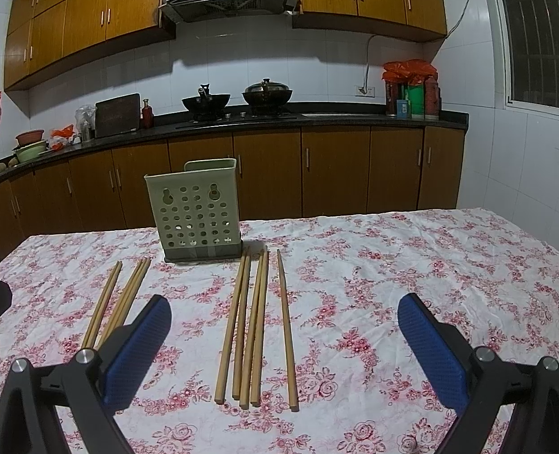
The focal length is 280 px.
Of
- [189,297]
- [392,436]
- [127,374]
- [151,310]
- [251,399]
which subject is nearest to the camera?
[127,374]

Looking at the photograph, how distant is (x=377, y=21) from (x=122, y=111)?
6.593 feet

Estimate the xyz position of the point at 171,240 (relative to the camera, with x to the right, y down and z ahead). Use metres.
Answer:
(-0.169, 0.022, 0.410)

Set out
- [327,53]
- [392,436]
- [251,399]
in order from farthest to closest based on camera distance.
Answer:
[327,53]
[251,399]
[392,436]

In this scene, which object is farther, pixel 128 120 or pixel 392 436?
pixel 128 120

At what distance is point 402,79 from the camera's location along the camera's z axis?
1.701 metres

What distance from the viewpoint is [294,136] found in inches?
58.48

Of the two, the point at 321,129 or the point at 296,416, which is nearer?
the point at 296,416

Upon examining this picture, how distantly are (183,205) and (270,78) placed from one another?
5.937 ft

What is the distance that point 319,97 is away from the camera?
1.921m

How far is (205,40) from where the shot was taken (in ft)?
5.486

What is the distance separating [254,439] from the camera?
17.1 cm

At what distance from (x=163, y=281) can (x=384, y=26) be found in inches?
83.22

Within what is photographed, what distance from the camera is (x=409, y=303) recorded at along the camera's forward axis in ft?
0.342

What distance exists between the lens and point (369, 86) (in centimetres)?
190.3

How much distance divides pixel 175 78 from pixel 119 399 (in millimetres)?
2204

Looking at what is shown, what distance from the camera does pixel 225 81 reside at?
71.64 inches

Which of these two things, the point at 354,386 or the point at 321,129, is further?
the point at 321,129

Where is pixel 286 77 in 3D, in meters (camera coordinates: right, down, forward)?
(0.048, -1.120, 1.845)

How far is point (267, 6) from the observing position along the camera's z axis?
1.471 m

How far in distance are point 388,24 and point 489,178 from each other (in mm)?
1272

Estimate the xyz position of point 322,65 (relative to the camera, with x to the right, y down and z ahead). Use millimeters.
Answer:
(324, -1232, 1819)

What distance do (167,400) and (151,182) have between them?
0.933 feet
